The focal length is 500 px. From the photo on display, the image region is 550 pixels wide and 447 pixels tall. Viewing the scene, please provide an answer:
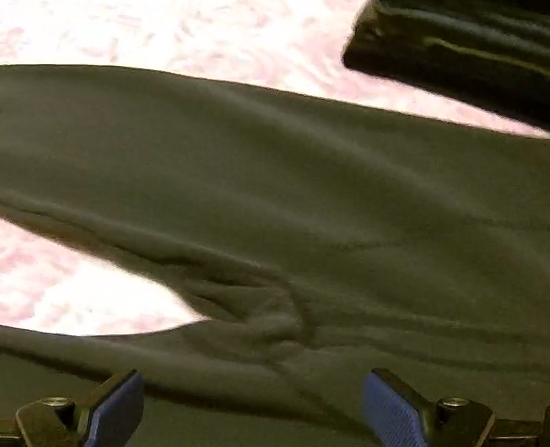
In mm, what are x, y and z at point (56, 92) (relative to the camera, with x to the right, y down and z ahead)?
(-201, -124, 427)

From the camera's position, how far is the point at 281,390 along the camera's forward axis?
0.947ft

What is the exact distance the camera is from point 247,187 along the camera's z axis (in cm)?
37.1

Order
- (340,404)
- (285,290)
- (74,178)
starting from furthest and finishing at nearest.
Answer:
(74,178)
(285,290)
(340,404)

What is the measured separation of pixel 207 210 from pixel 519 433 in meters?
0.299

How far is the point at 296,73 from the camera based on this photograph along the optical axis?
0.438m

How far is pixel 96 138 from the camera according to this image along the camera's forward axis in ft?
1.303

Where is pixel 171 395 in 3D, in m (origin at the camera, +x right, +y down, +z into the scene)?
(-0.063, 0.104, 0.289)

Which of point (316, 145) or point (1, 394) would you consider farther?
point (316, 145)

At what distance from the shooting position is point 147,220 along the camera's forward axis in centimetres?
35.8

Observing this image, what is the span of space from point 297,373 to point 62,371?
15.3 centimetres

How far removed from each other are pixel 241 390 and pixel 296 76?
0.906 feet

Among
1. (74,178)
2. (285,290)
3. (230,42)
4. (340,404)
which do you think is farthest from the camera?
(230,42)

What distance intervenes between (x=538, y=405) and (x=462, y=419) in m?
0.250

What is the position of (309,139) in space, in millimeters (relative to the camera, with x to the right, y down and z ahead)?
(27, -65, 389)

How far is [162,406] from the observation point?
0.288m

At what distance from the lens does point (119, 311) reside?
1.072 feet

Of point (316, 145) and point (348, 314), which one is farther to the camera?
point (316, 145)

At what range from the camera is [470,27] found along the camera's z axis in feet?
1.227

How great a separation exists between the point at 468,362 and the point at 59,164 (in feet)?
1.123

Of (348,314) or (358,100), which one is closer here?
(348,314)

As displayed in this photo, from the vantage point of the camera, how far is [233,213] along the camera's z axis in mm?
359

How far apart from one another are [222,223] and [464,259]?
6.79 inches
